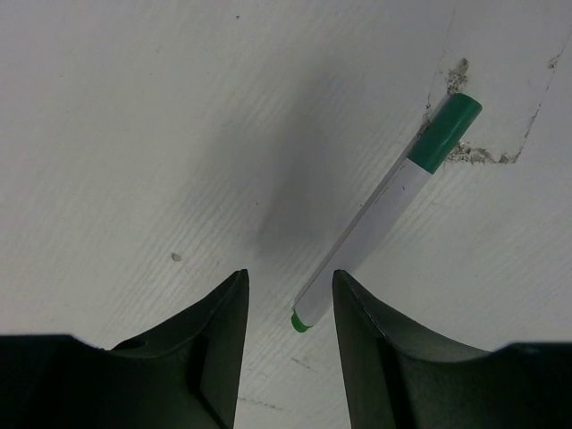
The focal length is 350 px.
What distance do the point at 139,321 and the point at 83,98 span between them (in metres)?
0.106

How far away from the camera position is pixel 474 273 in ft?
0.535

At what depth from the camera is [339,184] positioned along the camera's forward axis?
15.2 cm

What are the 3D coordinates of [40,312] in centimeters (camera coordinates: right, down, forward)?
(-12.8, 4.7, 17.5)

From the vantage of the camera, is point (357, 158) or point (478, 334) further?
point (478, 334)

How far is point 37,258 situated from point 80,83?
86 mm

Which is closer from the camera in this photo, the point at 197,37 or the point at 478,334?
the point at 197,37

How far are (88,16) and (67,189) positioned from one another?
0.234 ft

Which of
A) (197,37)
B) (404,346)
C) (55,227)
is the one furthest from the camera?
(55,227)

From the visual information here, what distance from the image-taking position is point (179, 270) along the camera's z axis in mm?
166

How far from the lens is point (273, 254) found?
0.163m

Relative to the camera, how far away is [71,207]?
6.21 inches

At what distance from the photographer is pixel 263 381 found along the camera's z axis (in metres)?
0.185

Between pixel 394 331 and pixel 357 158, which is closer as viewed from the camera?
pixel 394 331

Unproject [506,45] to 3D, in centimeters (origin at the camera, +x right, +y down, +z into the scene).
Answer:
(8.2, -6.8, 13.4)

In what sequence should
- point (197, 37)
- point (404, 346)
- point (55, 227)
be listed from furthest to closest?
point (55, 227) > point (197, 37) > point (404, 346)

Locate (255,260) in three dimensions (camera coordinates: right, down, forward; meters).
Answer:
(-0.018, 0.019, 0.164)

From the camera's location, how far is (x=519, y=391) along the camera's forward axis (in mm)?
34

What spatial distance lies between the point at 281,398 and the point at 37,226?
14.8 cm

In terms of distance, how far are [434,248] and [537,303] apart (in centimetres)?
6.0

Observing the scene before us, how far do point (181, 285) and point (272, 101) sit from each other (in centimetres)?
9.5

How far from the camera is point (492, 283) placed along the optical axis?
164 mm

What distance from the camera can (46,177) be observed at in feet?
0.504
